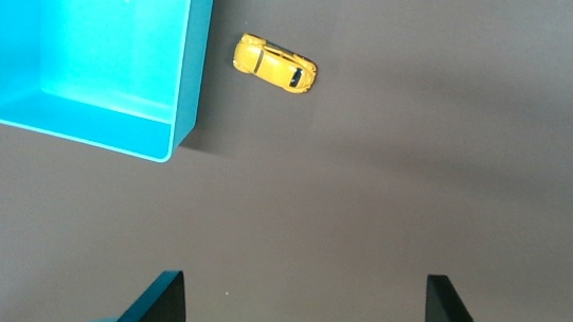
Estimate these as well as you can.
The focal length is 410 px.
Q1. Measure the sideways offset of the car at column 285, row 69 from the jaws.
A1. left: 4.8 centimetres

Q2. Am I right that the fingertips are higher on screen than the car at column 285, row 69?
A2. no

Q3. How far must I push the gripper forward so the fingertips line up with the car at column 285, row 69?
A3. 34.8 centimetres

